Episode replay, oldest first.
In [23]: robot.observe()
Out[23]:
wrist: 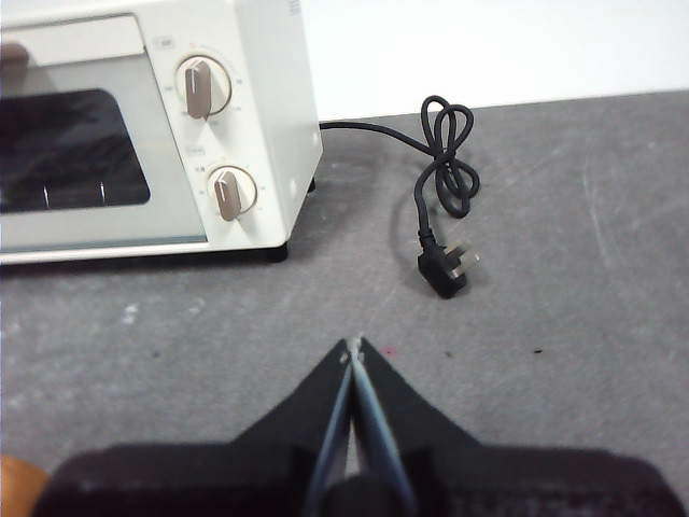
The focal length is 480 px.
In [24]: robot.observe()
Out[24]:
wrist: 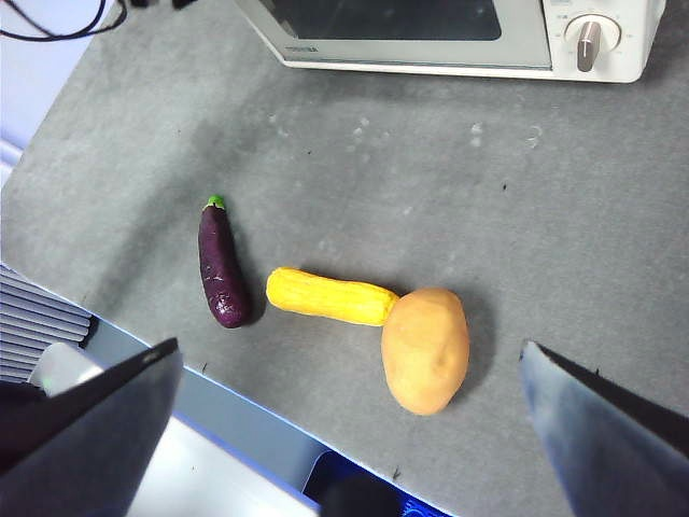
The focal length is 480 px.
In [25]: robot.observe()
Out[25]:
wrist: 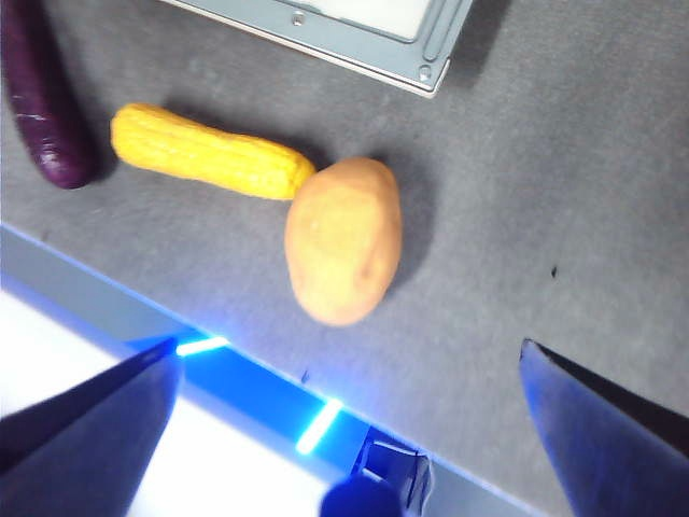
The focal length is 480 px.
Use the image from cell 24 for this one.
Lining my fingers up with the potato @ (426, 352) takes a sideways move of 2.0 inches to the right.
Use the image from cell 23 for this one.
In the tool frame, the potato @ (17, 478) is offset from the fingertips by 5.5 inches to the left, 3.4 inches down and 1.5 inches forward.
